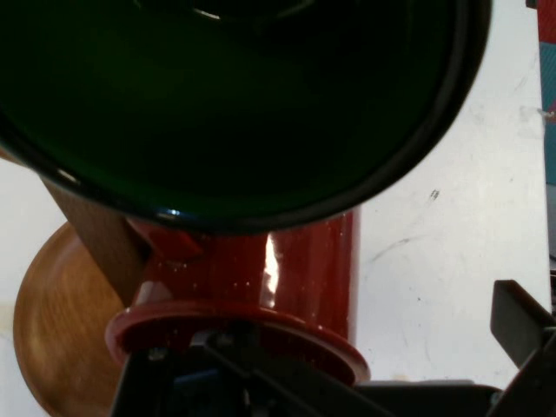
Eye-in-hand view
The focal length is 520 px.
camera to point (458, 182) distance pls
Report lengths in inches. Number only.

13.6

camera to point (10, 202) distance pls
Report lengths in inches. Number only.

13.4

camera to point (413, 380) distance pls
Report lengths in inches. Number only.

11.1

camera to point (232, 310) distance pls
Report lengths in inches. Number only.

6.3

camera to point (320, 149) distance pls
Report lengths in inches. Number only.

4.3

